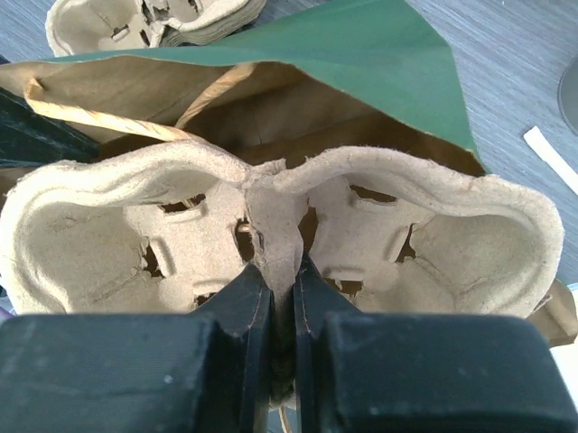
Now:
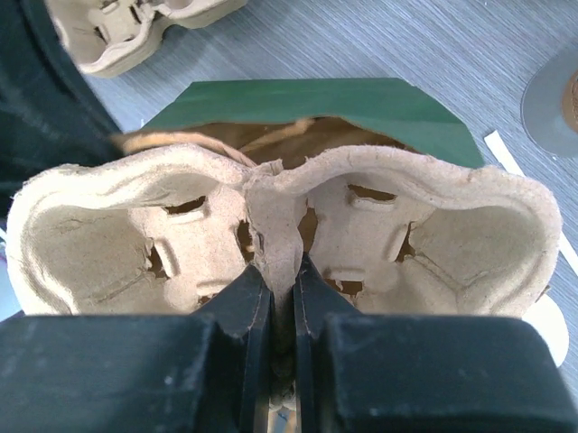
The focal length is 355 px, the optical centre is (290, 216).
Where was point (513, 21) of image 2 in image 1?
[535, 16]
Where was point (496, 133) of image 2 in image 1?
[535, 129]
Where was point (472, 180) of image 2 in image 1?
moved
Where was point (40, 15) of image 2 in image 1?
moved
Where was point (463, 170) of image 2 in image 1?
moved
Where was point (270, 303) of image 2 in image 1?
on the gripper
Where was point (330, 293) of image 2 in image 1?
on the gripper
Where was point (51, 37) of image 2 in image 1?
moved
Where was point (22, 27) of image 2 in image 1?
out of view
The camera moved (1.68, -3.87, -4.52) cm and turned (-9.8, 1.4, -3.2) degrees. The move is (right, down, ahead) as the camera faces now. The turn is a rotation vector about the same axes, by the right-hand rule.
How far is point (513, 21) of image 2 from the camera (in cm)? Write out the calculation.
In image 1: (535, 16)
Lens distortion: small
Corrected for the turn = (535, 16) rotated by (9.8, -1.4, 3.2) degrees = (564, -53)
Parallax in y = -53 - 21 = -74 px
Pixels from centre = -53 - 216 = -269 px
Depth = (focal length × move down - pixels from centre × move ahead) / parallax = (355 × (-3.87) - (-269) × (-4.52)) / (-74) = (-1373.85 - 1215.88) / (-74) = -2589.73 / (-74) = 35.0 cm
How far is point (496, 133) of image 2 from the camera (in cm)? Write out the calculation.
In image 1: (535, 129)
Lens distortion: small
Corrected for the turn = (535, 129) rotated by (9.8, -1.4, 3.2) degrees = (542, 78)
Parallax in y = 78 - 133 = -55 px
Pixels from centre = 78 - 216 = -138 px
Depth = (focal length × move down - pixels from centre × move ahead) / parallax = (355 × (-3.87) - (-138) × (-4.52)) / (-55) = (-1373.85 - 623.76) / (-55) = -1997.61 / (-55) = 36.3 cm
